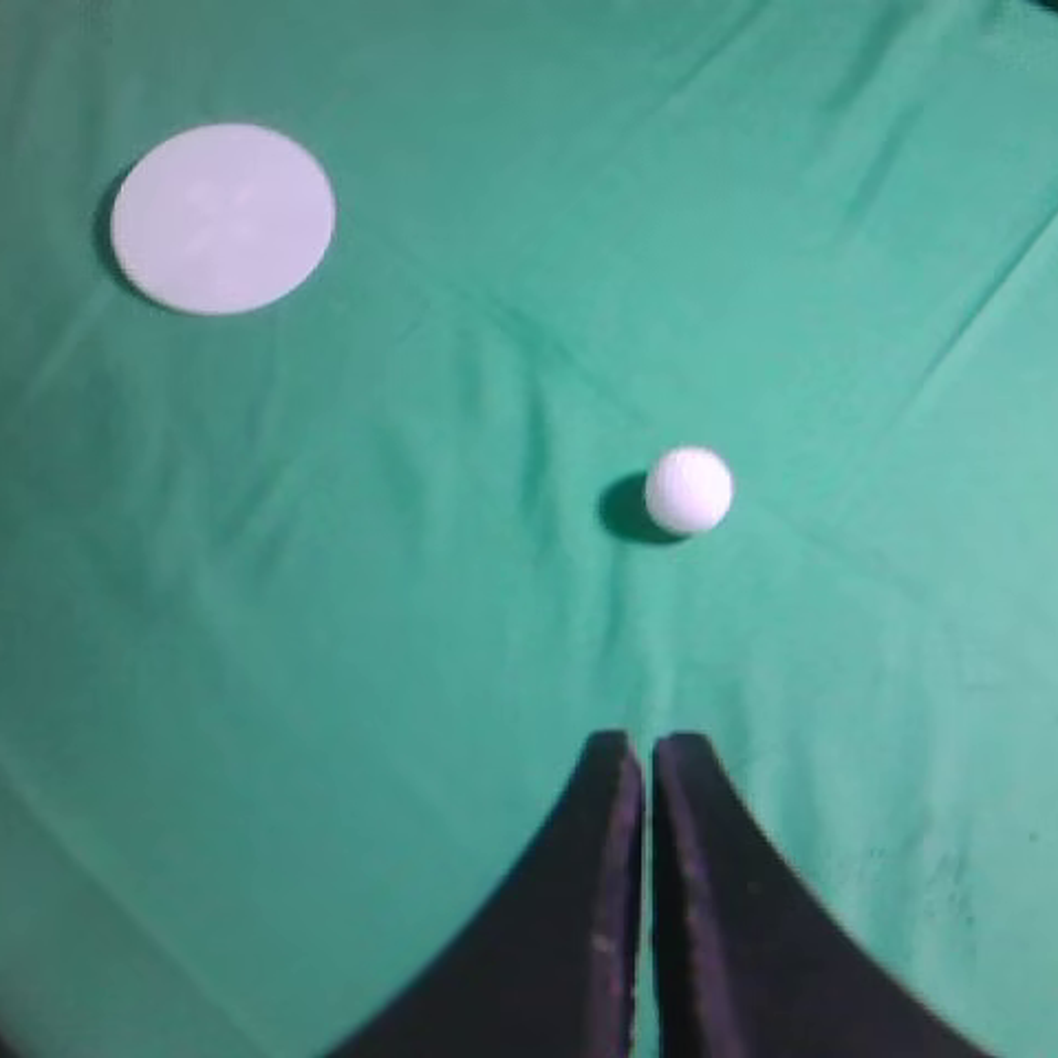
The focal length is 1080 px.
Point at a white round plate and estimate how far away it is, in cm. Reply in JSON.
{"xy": [223, 219], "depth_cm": 63.6}
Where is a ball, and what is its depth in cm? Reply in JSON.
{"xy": [688, 483], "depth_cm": 49.9}
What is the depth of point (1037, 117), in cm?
62.2
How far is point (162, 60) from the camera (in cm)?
70.6
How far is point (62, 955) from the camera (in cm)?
46.0
